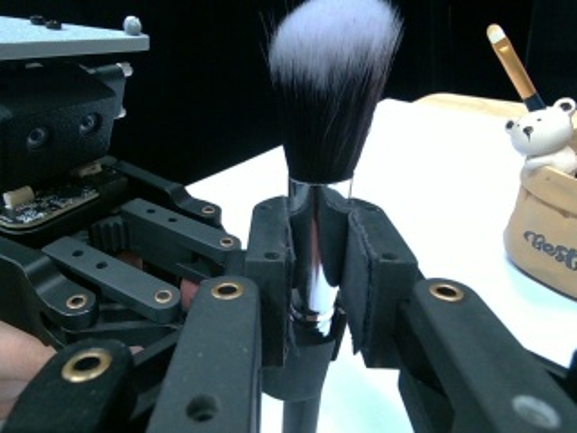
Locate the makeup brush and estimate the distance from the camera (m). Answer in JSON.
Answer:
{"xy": [323, 181], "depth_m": 0.083}

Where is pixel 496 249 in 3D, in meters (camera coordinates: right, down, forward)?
(0.144, 0.023, 0.273)

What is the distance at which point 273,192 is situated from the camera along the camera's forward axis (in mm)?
420

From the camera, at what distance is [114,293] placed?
4.26 inches

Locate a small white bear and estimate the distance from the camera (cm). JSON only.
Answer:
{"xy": [541, 136], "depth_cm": 20.0}

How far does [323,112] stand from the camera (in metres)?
0.076

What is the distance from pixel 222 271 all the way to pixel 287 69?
0.083 m

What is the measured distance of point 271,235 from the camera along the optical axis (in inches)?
3.27

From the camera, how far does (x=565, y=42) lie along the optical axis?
1.249 meters

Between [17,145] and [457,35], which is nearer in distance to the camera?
[17,145]

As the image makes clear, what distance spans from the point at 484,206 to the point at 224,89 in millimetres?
773

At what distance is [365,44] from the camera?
7.1 centimetres

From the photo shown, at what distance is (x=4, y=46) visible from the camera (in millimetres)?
101

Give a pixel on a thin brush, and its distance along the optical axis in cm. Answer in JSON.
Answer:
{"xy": [514, 62], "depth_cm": 20.9}

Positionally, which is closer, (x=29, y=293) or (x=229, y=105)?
(x=29, y=293)

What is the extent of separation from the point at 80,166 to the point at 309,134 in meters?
0.110

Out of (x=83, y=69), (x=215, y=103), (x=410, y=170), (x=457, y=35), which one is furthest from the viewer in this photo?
(x=457, y=35)

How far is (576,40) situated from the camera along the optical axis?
1.247 meters

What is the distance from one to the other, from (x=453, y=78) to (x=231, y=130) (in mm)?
840

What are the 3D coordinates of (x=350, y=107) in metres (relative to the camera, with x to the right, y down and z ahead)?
(0.012, -0.021, 0.075)
